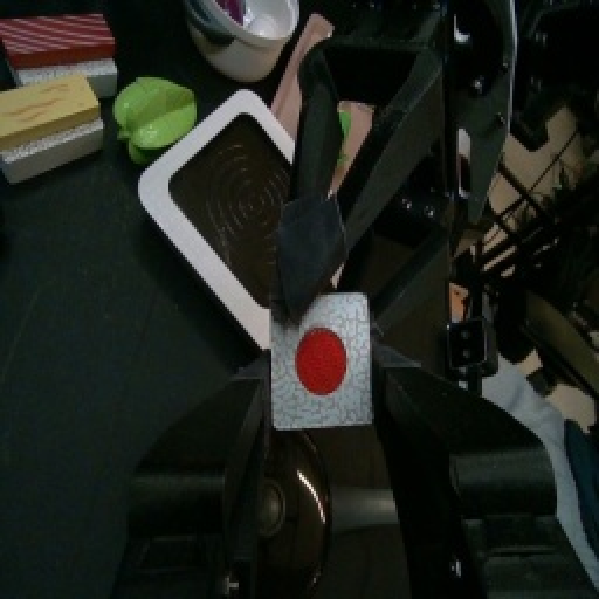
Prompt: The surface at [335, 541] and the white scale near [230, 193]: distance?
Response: 23.1 centimeters

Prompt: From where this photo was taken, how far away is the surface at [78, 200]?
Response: 27.5 centimeters

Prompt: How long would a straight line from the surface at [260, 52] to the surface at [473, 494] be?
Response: 36.1 centimeters

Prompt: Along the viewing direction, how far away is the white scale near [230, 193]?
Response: 30.5 centimeters

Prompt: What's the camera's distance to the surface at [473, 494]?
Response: 7.0 centimeters

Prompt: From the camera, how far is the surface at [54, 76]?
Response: 27.9 centimeters

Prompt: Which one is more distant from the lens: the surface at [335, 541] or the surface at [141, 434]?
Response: The surface at [335, 541]

